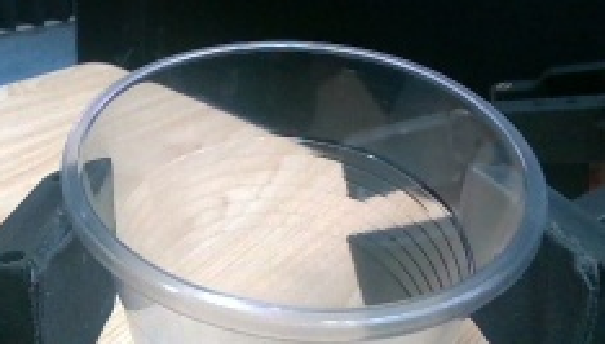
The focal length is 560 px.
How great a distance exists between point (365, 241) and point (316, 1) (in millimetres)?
1177

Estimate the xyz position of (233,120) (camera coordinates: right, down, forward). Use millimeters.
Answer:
(-16, -12, 130)

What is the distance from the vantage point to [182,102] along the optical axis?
0.116 meters

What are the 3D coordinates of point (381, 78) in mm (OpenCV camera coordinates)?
(16, -19, 120)

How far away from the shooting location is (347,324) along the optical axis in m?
0.063

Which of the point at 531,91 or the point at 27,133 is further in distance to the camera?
the point at 27,133

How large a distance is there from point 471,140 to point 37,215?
7.3cm

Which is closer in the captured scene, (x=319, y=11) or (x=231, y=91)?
(x=231, y=91)

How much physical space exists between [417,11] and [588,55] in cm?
30.7

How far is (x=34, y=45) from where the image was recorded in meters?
2.127

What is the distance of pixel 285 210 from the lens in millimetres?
147

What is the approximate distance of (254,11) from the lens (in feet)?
4.404

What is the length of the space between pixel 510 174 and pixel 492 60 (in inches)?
41.01

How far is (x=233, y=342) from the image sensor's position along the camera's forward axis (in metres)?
0.068

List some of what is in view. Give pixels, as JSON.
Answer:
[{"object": "clear plastic cup", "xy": [296, 301]}]

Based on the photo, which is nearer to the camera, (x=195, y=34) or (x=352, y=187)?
(x=352, y=187)

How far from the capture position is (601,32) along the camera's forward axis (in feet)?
3.179

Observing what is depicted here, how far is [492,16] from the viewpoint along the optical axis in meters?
1.048
